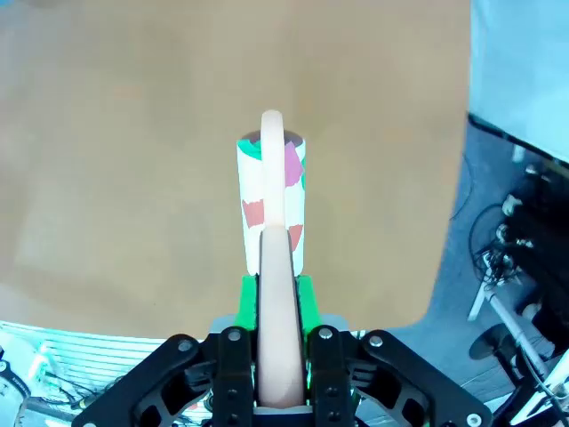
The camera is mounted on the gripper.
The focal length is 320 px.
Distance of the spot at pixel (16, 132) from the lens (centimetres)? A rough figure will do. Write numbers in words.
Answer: thirty-five centimetres
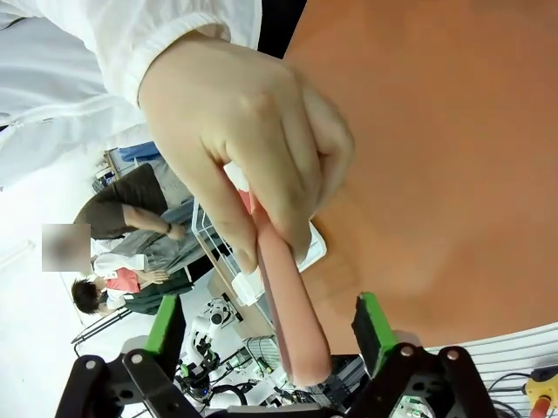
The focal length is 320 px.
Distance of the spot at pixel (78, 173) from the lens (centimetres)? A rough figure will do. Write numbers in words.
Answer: three hundred seventy-eight centimetres
